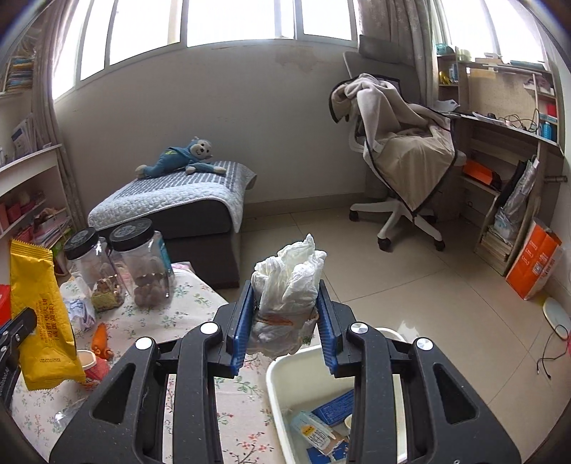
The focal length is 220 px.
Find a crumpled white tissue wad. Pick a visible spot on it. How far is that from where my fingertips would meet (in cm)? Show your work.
Where the fingertips would meet: pixel (288, 294), depth ~ 12.9 cm
Crumpled white tissue wad: pixel (289, 286), depth ~ 9.7 cm
Forward = object depth - fingertip depth = 9.7 - 12.9 = -3.2 cm
Right of the fingertips ~ 0.0 cm
Down from the fingertips ~ -1.3 cm
Straight-line distance = sqrt(forward**2 + right**2 + down**2) = sqrt((-3.2)**2 + 0.0**2 + (-1.3)**2) = 3.5 cm
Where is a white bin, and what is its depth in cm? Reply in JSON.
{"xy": [282, 378], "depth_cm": 28.1}
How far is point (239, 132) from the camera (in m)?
1.075
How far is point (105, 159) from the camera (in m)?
0.916
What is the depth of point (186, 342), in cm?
6.6
